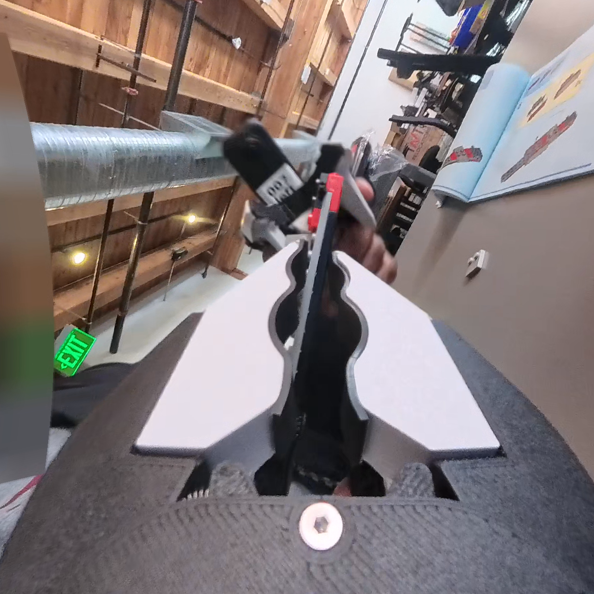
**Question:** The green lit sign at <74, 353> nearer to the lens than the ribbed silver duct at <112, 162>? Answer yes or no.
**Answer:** No.

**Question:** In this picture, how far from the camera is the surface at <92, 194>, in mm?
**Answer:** 2355 millimeters.

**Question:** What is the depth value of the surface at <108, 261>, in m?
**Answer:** 4.497 meters.

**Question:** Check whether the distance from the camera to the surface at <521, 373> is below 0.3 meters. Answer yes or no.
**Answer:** Yes.

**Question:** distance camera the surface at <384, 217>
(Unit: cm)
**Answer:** 244.6 centimeters.

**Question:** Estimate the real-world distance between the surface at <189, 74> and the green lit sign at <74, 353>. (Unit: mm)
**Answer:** 2924 millimeters.

